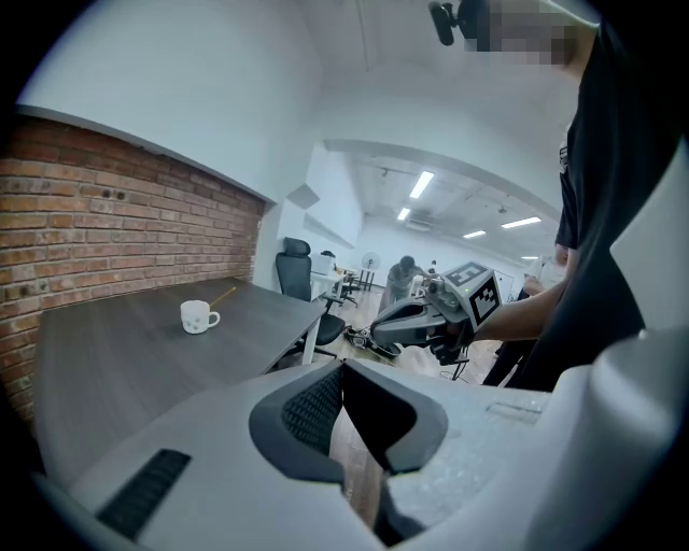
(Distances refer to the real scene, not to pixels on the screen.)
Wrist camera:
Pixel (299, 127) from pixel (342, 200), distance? The distance from pixel (299, 127) to pixel (342, 200) is 196.5 cm.
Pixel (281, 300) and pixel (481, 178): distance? A straight line from pixel (281, 300) to pixel (481, 178) would be 205.1 cm long.
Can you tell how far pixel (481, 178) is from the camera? Along the camera's viewing axis, pixel (481, 178) is 115.8 cm out.
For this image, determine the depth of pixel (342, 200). The camera sees pixel (342, 200) at a depth of 306.0 cm.
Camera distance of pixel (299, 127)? Measured from the camera, pixel (299, 127) is 113.8 cm away.
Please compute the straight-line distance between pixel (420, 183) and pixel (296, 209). The distance from pixel (420, 183) to pixel (296, 209) is 263.3 cm.
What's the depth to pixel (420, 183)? From the viewpoint of this photo, pixel (420, 183) is 277.7 cm away.
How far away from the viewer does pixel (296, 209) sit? Seen from the camera, pixel (296, 209) lies at a depth of 146.4 cm.
